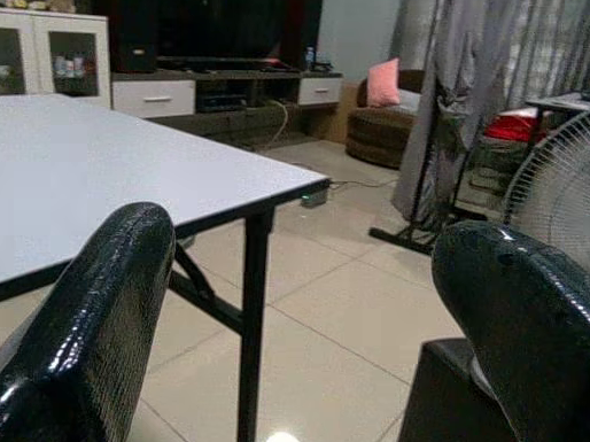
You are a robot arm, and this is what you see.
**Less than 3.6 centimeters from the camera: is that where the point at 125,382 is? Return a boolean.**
False

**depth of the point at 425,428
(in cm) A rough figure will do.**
Roughly 90 centimeters.

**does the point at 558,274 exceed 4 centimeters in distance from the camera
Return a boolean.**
True

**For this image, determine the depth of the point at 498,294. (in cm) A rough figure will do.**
Estimated at 8 centimeters.

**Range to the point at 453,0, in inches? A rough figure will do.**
59 inches.

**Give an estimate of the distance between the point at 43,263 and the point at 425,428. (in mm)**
798 millimeters

